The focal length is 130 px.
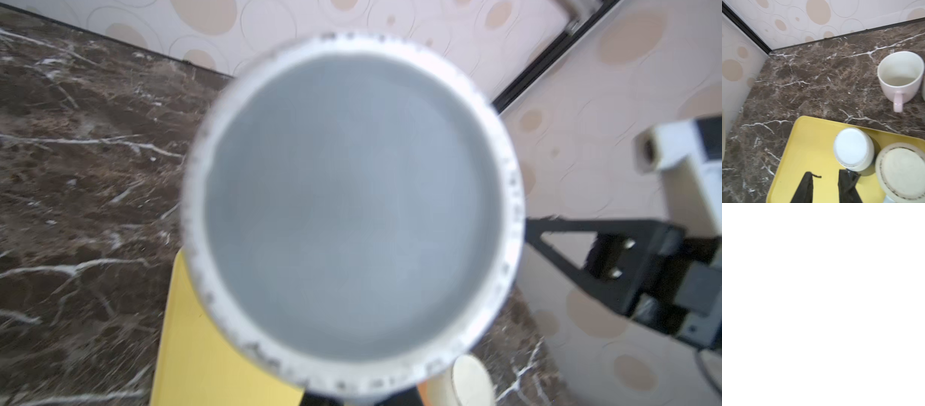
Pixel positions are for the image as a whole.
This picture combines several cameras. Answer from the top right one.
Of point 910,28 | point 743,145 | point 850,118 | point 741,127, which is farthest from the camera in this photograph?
point 741,127

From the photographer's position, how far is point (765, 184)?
42.0 centimetres

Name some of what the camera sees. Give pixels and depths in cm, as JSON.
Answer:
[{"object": "pink mug", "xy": [900, 77], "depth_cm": 31.0}, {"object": "yellow tray", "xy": [816, 140], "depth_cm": 39.5}]

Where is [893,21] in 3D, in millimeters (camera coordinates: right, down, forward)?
(249, -266, 464)

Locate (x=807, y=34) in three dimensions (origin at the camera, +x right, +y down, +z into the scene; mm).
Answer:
(-78, -305, 649)

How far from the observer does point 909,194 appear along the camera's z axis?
181mm

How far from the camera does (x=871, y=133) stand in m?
0.329

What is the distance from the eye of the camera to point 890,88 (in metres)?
0.259

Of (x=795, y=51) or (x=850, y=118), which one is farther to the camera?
(x=795, y=51)

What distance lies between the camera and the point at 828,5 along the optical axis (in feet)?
1.637

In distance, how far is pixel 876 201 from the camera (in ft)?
0.885

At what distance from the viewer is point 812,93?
0.489 metres

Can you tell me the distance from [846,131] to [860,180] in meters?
0.130

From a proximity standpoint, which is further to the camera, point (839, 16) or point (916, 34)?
point (839, 16)

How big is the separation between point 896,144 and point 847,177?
174 mm

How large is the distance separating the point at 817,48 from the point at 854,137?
458 mm

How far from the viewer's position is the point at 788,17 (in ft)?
1.967
